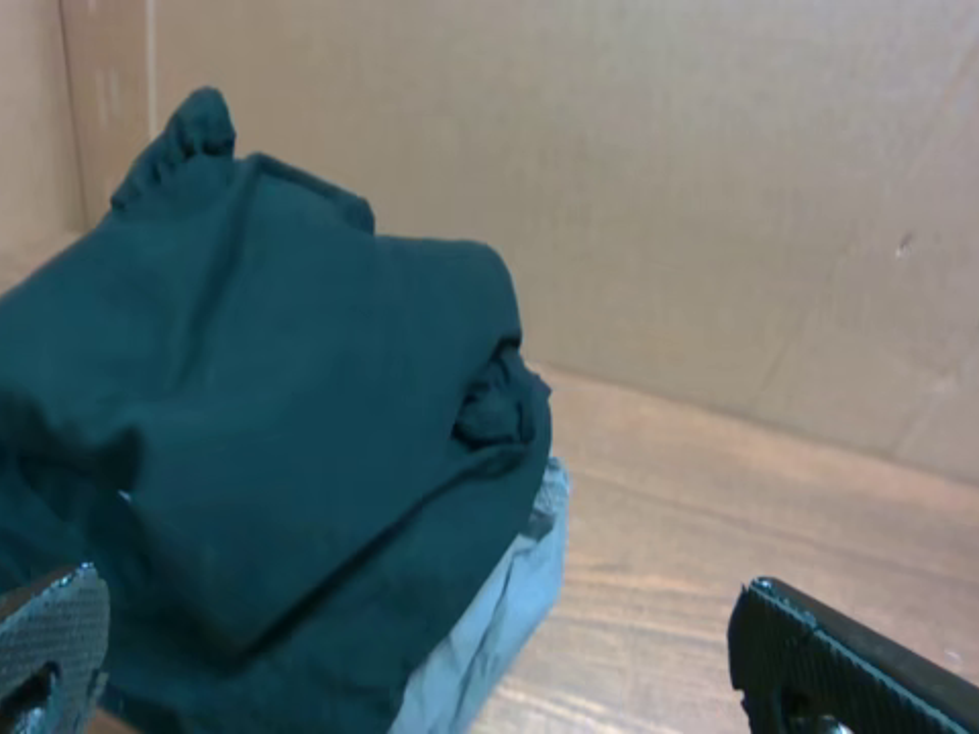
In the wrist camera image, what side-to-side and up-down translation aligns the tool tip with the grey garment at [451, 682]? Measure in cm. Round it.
1 cm to the right and 19 cm down
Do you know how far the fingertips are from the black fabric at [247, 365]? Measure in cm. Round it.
18 cm
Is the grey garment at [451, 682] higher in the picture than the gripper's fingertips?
no
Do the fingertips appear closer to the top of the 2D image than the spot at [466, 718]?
yes
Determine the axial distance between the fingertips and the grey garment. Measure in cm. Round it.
14 cm
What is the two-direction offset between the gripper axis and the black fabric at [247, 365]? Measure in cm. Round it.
7 cm to the left and 4 cm down
